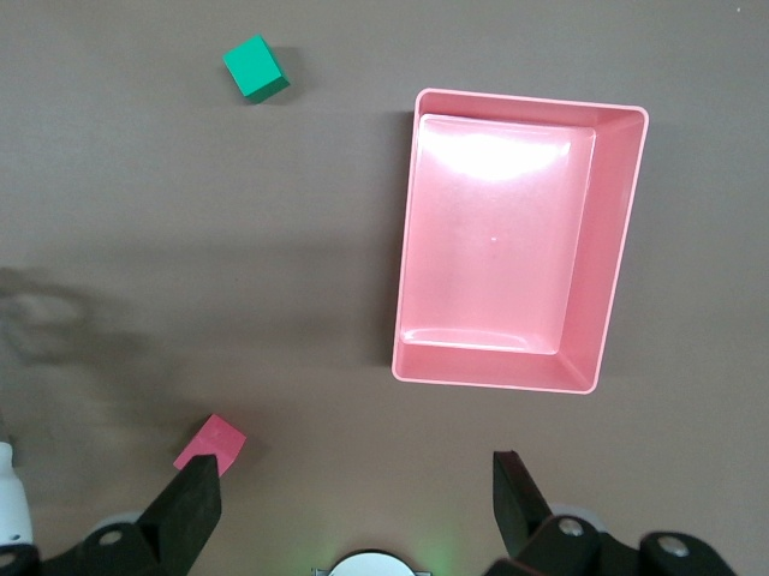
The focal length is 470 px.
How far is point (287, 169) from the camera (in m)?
0.582
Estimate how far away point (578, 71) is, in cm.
55.1
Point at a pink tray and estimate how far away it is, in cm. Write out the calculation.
Location: (522, 185)
Edge pixels: (405, 233), (622, 253)
Size in pixels = √((622 - 405)² + (253 - 233)²) = 218 px
True size ≈ 25.5 cm
Distance = focal length · true size / size in pixels = 470 · 25.5 / 218 = 55.0 cm
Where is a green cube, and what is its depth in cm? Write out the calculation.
Location: (252, 65)
Edge pixels: (235, 82), (276, 58)
Size in pixels = √((276 - 235)² + (82 - 58)²) = 48 px
True size ≈ 5.2 cm
Distance = focal length · true size / size in pixels = 470 · 5.2 / 48 = 50.9 cm
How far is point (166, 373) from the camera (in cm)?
65.1
